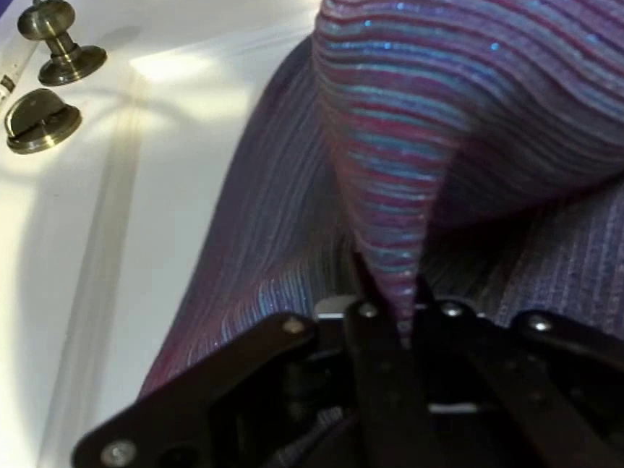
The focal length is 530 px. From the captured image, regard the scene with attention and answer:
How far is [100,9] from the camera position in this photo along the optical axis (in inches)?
24.62

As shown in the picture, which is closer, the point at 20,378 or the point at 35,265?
the point at 20,378

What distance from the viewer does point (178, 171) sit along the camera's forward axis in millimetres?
378

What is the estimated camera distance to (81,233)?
331mm

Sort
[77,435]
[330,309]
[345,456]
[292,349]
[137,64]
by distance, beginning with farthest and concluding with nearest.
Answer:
[137,64] → [77,435] → [330,309] → [292,349] → [345,456]

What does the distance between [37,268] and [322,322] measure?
0.25 meters

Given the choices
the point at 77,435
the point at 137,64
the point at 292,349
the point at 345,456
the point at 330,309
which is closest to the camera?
the point at 345,456

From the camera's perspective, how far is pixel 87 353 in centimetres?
26.9

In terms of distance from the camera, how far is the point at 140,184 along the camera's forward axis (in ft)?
1.22

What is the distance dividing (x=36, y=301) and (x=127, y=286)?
52 mm

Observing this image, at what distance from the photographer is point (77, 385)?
0.26 m

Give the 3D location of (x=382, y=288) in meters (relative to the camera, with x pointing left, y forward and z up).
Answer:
(-0.018, 0.140, -0.014)

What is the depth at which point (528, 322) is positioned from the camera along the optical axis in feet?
0.40

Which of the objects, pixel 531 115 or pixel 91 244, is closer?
pixel 531 115

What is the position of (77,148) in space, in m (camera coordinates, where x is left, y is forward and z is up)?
(0.182, 0.402, 0.066)

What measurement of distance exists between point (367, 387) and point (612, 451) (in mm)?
36

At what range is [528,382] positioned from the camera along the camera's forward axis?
0.315ft

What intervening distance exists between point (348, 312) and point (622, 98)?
3.10 inches

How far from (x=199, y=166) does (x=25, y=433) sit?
0.21m

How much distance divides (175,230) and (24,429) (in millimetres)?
138

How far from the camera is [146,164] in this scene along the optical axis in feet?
1.28

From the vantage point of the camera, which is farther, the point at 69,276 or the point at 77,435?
the point at 69,276

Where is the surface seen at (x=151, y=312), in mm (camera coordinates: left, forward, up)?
(88, 284, -43)
